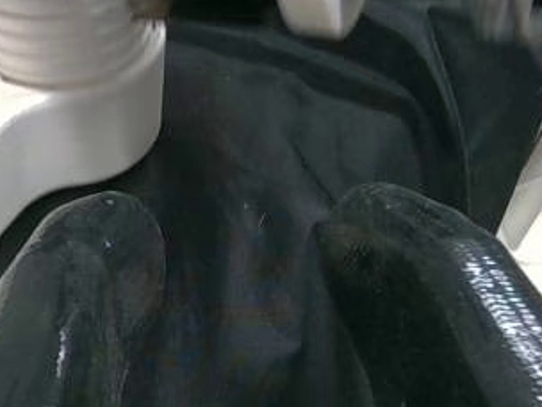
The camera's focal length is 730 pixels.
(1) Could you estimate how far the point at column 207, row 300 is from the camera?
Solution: 18.3 cm
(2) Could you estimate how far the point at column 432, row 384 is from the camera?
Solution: 7.1 cm
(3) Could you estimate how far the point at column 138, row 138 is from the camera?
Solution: 20.0 cm
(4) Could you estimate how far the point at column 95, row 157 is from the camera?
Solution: 18.9 cm
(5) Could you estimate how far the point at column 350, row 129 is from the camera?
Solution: 23.7 cm
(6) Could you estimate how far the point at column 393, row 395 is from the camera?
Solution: 7.9 cm
